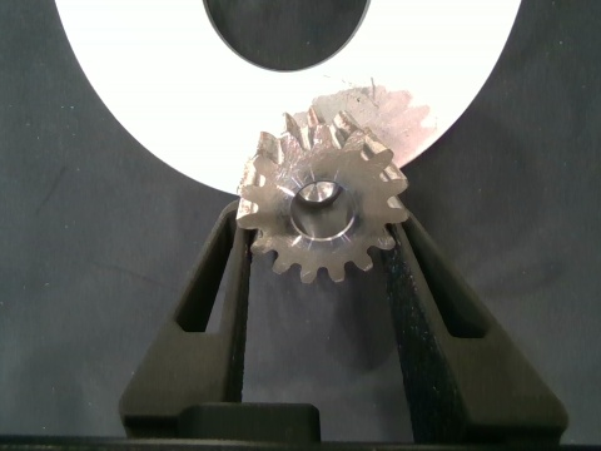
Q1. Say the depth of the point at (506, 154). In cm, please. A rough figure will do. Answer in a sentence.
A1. It's 15 cm away.

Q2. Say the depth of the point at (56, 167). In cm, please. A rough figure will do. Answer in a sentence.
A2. It's 14 cm away.

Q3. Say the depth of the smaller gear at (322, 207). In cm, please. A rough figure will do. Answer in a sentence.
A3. It's 11 cm away.

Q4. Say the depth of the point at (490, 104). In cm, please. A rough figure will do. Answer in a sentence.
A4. It's 14 cm away.

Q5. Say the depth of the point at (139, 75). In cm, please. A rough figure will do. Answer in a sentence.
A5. It's 13 cm away.

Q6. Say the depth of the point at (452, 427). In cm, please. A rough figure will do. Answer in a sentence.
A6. It's 7 cm away.

